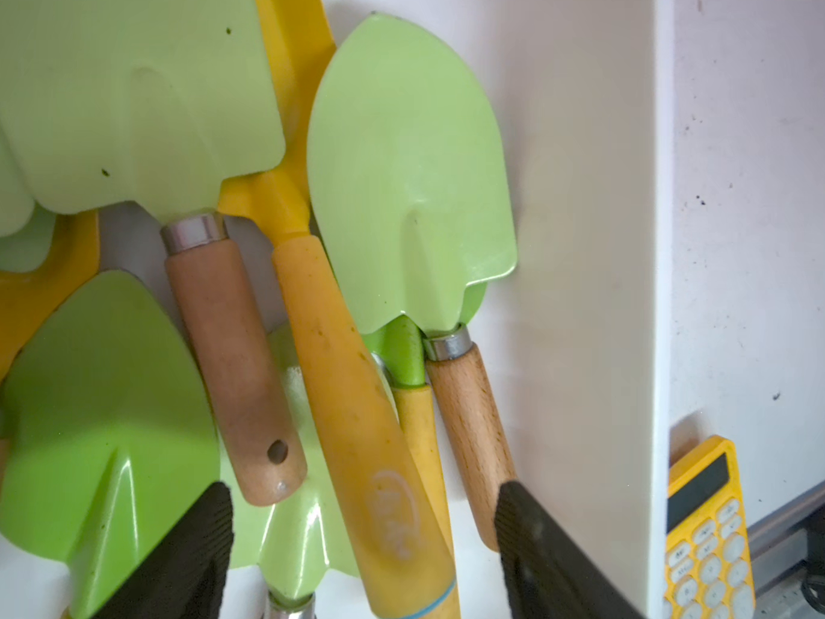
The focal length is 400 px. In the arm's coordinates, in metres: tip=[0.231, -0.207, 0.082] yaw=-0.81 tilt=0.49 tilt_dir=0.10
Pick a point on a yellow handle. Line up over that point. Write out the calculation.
Yellow handle: pixel (346, 392)
Where the gripper would land: (350, 482)
Gap right in the image: about 0.001 m
Gap up in the image: about 0.020 m
Image right, in the arm's axes = (cos(yaw), sin(yaw)) = (cos(-0.81), sin(-0.81)) = (0.689, -0.724)
Image up, in the arm's axes = (-sin(yaw), cos(yaw)) = (0.724, 0.689)
Move = gap right * image right + gap up * image up = 0.001 * (0.689, -0.724) + 0.020 * (0.724, 0.689) = (0.015, 0.013) m
Goal = tip + move = (0.231, -0.207) + (0.015, 0.013) = (0.246, -0.194) m
Distance to move = sqrt(0.015^2 + 0.013^2) = 0.01985 m
Lined up before the move (within 0.02 m)? 0.01985 < 0.02, so yes
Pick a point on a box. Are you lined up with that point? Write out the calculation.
Box: pixel (590, 205)
Where the gripper would land: (350, 482)
Gap right in the image: about 0.080 m
Gap up in the image: about 0.068 m
Image right, in the arm's axes = (cos(yaw), sin(yaw)) = (cos(-0.81), sin(-0.81)) = (0.689, -0.724)
Image up, in the arm's axes = (-sin(yaw), cos(yaw)) = (0.724, 0.689)
Move = gap right * image right + gap up * image up = 0.080 * (0.689, -0.724) + 0.068 * (0.724, 0.689) = (0.104, -0.011) m
Goal = tip + move = (0.231, -0.207) + (0.104, -0.011) = (0.335, -0.218) m
Distance to move = sqrt(0.104^2 + (-0.011)^2) = 0.105 m
Lined up (within 0.02 m)? 0.105 >= 0.02, so no
